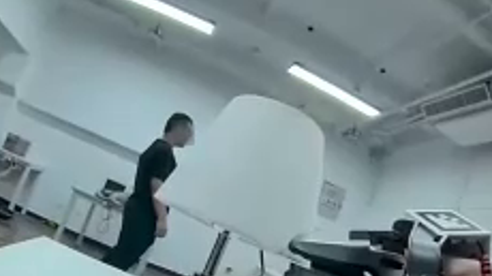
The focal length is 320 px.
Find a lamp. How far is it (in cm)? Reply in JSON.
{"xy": [257, 174], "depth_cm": 35.8}
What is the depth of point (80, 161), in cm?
450.6
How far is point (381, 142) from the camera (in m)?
5.08
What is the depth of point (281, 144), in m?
0.37
